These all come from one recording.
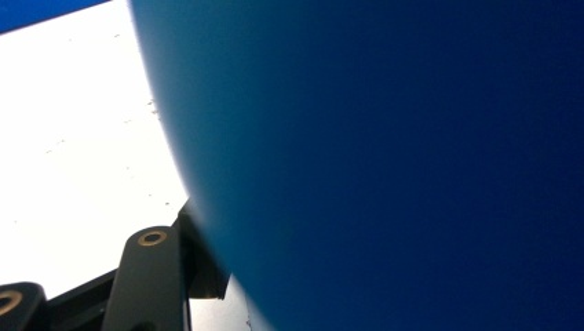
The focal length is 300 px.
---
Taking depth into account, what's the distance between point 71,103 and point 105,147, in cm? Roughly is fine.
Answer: It comes to 6 centimeters.
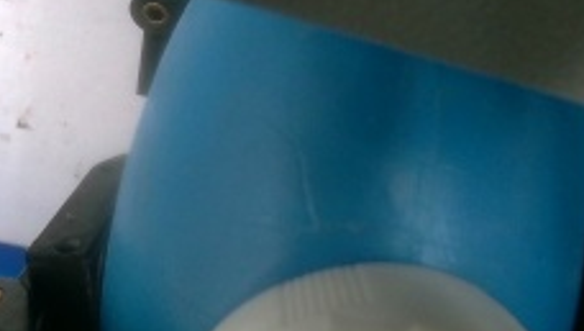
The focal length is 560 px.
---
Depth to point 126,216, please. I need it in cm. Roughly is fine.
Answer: I'd estimate 7 centimeters.
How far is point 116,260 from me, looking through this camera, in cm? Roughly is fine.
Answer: About 7 centimeters.
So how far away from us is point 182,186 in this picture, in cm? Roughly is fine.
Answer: 7 centimeters, roughly.
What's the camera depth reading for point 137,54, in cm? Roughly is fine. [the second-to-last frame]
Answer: Roughly 28 centimeters from the viewpoint.
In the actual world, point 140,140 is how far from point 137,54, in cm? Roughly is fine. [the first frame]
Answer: 12 centimeters or so.
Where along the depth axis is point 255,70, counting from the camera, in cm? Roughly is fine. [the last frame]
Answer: It's 6 centimeters away.
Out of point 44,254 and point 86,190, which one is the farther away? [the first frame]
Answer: Farther: point 86,190
